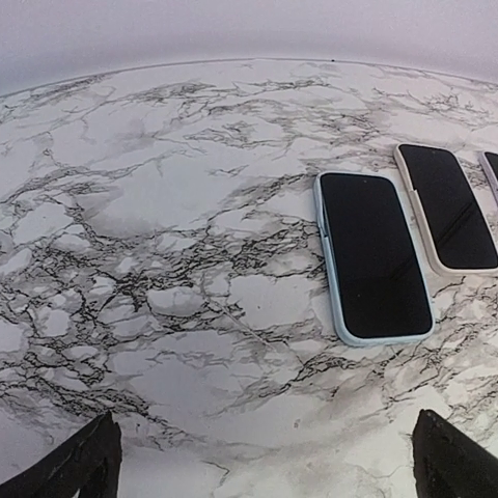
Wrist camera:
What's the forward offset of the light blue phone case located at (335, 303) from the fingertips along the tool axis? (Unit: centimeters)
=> 13.6 centimeters
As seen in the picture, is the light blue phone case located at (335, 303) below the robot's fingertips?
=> no
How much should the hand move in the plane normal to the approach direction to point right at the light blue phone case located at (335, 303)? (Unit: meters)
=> 0.048 meters right, then 0.039 meters down
